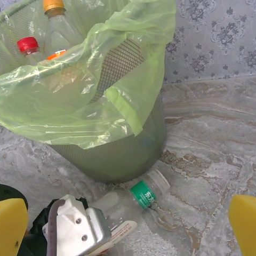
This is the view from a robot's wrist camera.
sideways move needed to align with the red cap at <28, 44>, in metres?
0.160 m to the left

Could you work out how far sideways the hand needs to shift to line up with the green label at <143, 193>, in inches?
1.1 in to the right

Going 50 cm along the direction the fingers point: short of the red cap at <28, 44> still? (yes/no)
no

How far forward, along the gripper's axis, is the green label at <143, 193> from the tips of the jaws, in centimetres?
18.0 cm

